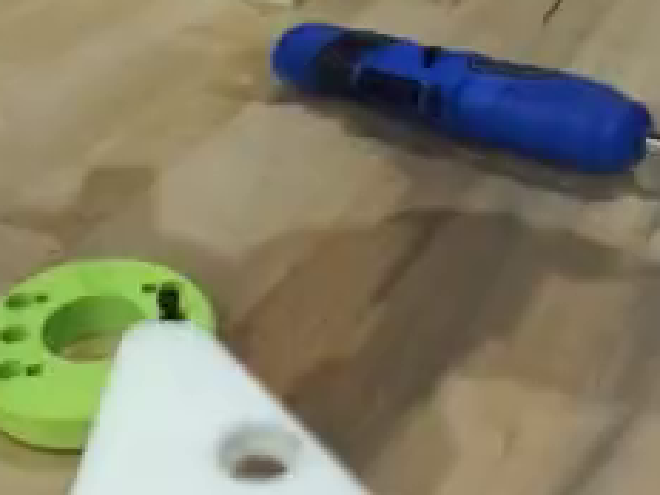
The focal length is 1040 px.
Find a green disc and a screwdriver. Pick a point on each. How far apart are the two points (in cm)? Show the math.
Green disc: at (58, 322), depth ~ 39.2 cm
Screwdriver: at (550, 115), depth ~ 50.3 cm
Difference in the image plane ~ 22.1 cm
Depth difference = 50.3 - 39.2 = 11.1 cm
Straight-line distance = sqrt(difference in the image plane**2 + depth difference**2) = sqrt(22.1**2 + 11.1**2) = 24.7 cm
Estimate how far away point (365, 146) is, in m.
0.536
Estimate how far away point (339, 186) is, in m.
0.505
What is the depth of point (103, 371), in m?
0.364
